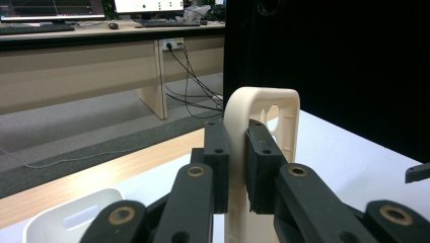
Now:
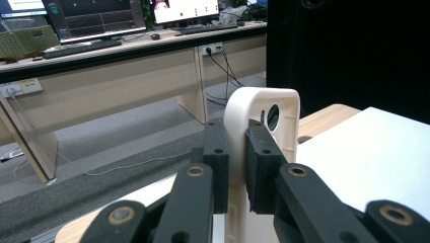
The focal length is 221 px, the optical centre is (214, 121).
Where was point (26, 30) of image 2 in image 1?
out of view
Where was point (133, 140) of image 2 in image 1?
[85, 132]
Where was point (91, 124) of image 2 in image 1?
[39, 113]
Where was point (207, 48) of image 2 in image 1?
[167, 43]
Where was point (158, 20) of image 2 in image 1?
[119, 10]
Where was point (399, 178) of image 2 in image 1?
hidden
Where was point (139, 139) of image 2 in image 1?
[92, 131]
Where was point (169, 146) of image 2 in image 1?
[124, 140]
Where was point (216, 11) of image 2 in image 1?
[181, 7]
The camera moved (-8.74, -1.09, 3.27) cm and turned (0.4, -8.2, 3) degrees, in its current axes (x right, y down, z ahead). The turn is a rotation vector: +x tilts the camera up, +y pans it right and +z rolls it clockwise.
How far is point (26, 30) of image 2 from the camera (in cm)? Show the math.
Match in image 1: out of view, so can't triangulate
Depth by eye ≈ 124.6 cm
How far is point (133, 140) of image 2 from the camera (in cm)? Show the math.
Match in image 1: (85, 132)
Lens distortion: small
Without the rotation = (85, 132) rotated by (-0.4, 8.2, -3) degrees = (125, 138)
Shift in x = 125 - 133 = -8 px, too small to triangulate
Depth by eye ≈ 190.2 cm
